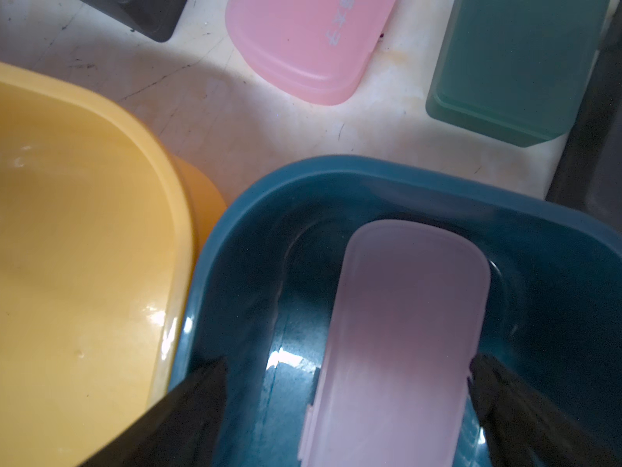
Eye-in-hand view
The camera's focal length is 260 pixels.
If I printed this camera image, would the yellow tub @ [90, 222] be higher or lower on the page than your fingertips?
higher
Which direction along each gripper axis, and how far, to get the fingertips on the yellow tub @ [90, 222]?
0.151 m to the left; 0.025 m up; 0.073 m forward
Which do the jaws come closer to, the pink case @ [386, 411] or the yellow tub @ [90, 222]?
the pink case
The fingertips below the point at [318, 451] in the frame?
no
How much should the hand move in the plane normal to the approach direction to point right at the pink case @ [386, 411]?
0.017 m to the right; 0.052 m down
